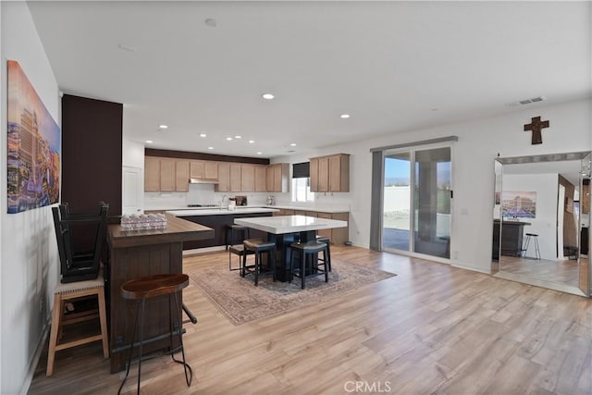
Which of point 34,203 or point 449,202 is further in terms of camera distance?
point 449,202

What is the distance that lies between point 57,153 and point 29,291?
1497mm

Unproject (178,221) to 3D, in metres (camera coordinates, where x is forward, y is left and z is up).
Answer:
(2.96, 1.24, -0.25)

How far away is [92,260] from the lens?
8.55ft

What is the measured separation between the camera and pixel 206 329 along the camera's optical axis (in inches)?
107

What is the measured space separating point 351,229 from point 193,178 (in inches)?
192

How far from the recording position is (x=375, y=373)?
2.08 m

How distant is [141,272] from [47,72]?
218cm

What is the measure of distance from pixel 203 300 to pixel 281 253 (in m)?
1.27

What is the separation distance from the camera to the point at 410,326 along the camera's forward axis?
2803mm

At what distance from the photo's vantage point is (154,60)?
2.73m

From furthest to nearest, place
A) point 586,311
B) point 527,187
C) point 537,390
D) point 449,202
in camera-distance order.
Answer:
point 449,202 > point 527,187 > point 586,311 > point 537,390

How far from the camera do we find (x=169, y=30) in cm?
221

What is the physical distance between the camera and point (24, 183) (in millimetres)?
1779

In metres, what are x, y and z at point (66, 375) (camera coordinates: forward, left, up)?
(2.03, 1.66, -1.28)

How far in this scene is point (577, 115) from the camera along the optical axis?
3791 mm

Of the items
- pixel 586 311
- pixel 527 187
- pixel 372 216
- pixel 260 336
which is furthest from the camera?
pixel 372 216

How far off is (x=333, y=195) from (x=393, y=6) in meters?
5.81

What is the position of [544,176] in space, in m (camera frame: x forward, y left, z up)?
(4.12, -3.65, 0.31)

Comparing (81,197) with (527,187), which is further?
(527,187)

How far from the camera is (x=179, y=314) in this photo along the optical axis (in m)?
2.26

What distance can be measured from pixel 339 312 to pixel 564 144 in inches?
155

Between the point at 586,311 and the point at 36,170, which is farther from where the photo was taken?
the point at 586,311
